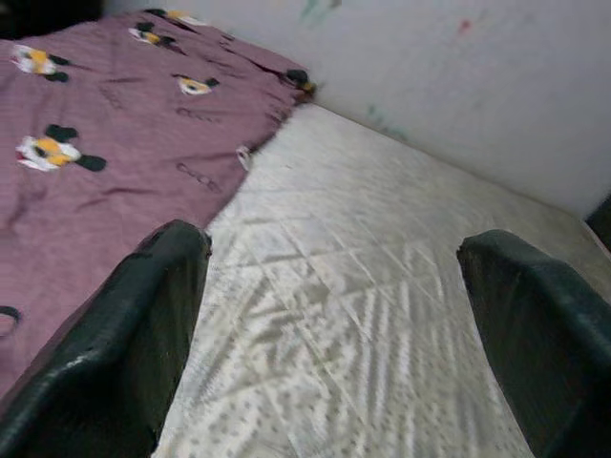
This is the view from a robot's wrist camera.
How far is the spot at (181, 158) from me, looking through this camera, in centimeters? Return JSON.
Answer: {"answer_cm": 72.1}
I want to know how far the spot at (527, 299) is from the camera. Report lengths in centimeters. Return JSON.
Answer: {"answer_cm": 7.3}
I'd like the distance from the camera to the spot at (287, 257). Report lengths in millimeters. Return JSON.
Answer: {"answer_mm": 648}
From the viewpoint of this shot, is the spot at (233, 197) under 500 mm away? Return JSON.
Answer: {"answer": false}
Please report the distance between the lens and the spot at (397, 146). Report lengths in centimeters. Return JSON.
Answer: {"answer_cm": 123.8}
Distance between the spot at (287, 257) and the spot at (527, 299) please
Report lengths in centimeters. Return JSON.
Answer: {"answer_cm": 58.1}
